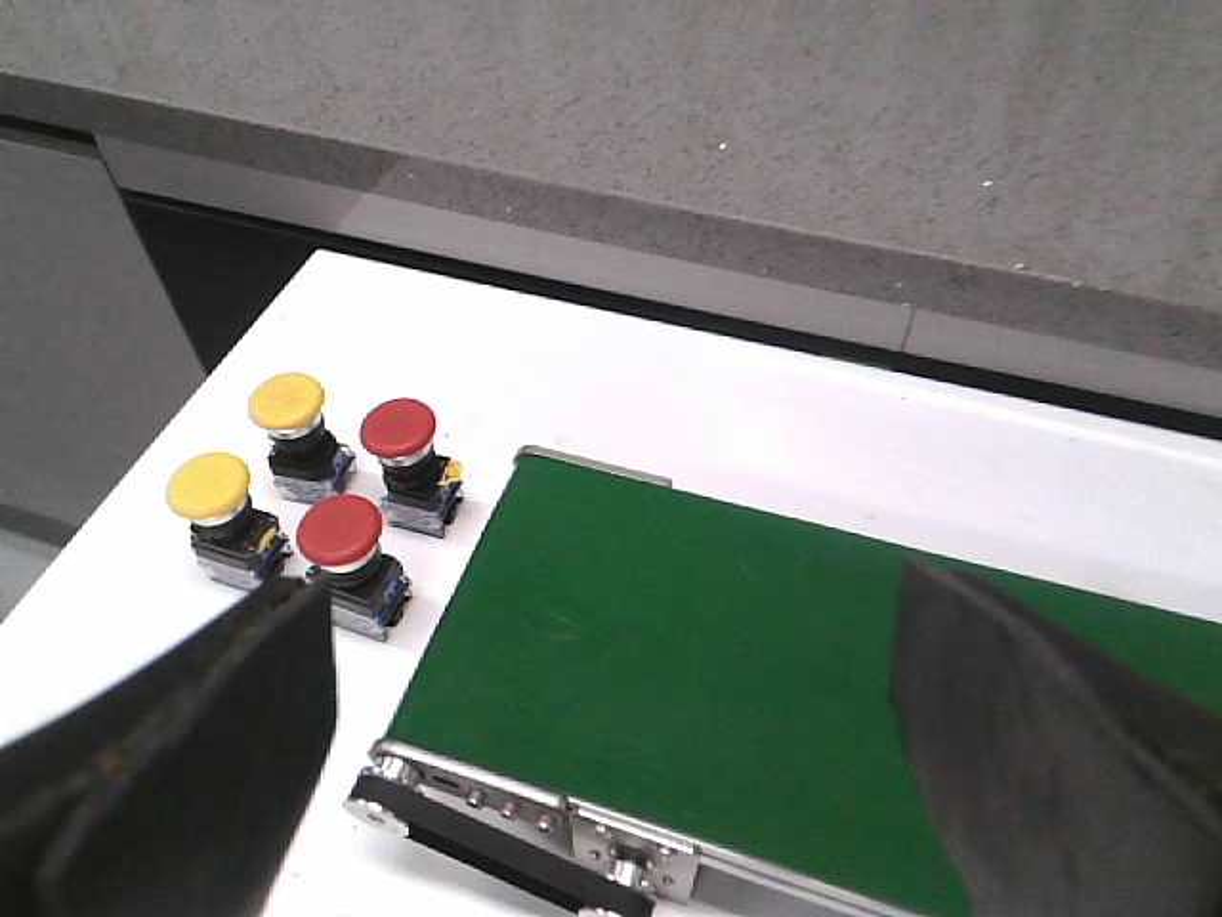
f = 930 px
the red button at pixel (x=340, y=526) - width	1.5 in
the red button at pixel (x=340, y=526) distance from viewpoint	16.9 in
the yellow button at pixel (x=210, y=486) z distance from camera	17.4 in
